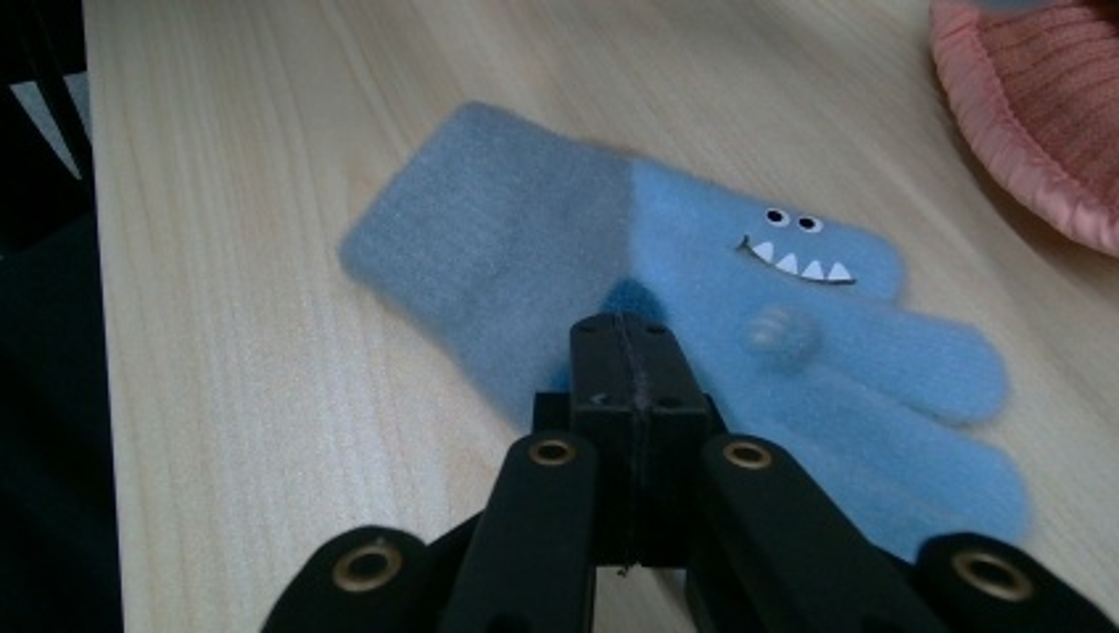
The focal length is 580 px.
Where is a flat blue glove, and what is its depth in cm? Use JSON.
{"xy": [684, 283], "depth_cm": 12.4}
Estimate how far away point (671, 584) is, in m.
0.09
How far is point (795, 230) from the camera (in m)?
0.13
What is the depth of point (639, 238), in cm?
13.1
